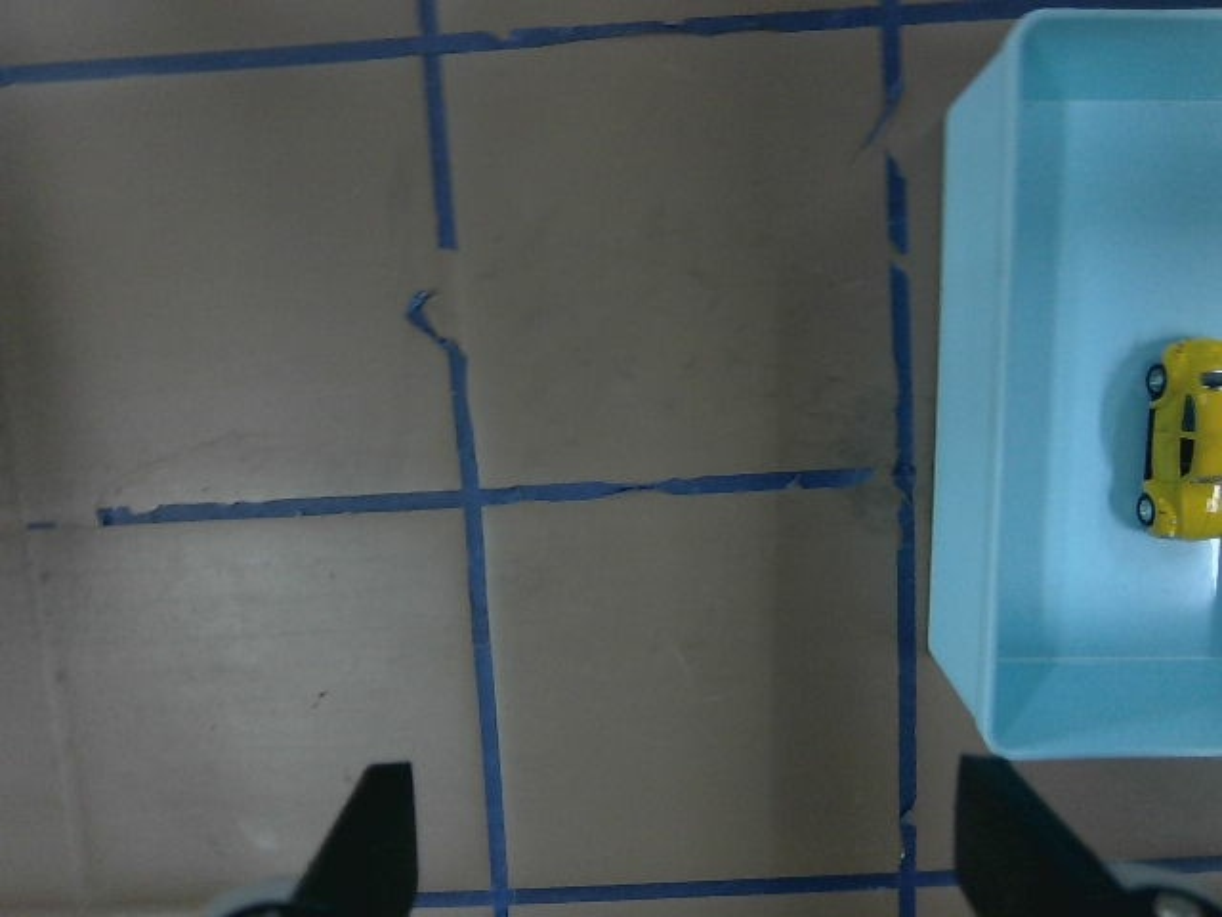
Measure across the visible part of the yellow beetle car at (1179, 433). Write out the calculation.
True span ≈ 10.1 cm
Edges: (1179, 342), (1179, 537)
Apparent span = 537 - 342 = 195 px
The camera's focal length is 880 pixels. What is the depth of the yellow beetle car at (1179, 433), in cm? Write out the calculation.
Distance from the camera = focal length × true span / apparent span = 880 × 10.1 / 195 = 45.6 cm
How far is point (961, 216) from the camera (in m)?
0.43
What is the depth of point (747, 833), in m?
0.51
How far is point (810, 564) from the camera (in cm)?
49.1
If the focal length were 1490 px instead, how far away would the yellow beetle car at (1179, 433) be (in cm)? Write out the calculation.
Distance from the camera = focal length × true span / apparent span = 1490 × 10.1 / 195 = 77.2 cm
